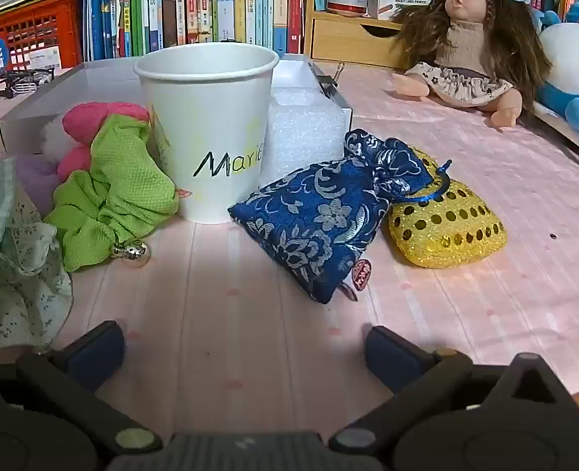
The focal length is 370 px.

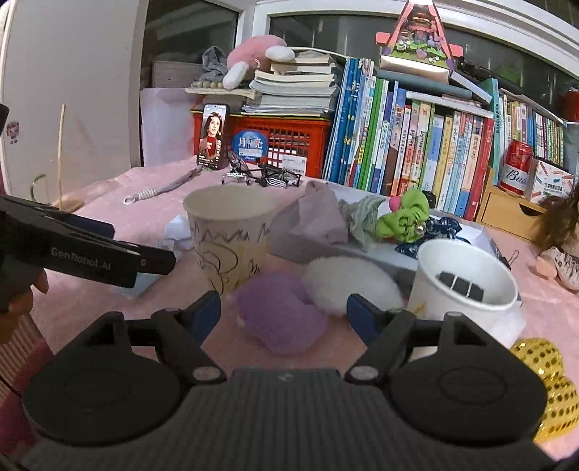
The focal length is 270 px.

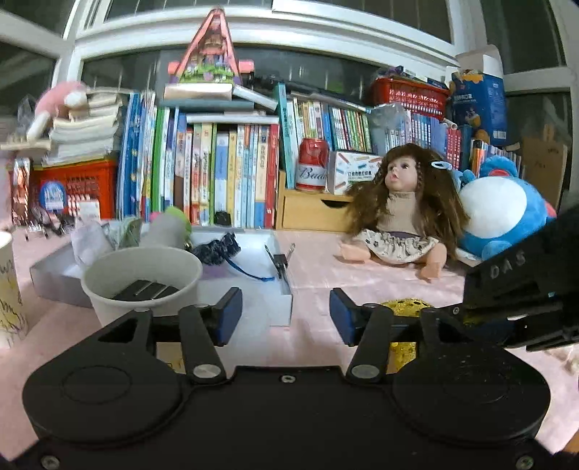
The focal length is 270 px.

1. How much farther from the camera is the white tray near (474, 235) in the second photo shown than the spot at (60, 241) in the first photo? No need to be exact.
21 centimeters
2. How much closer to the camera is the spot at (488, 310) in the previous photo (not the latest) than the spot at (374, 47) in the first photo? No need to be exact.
45 centimeters
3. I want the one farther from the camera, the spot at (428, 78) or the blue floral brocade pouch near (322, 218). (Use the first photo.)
the spot at (428, 78)
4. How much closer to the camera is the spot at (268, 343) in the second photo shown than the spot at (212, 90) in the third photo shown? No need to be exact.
36 centimeters
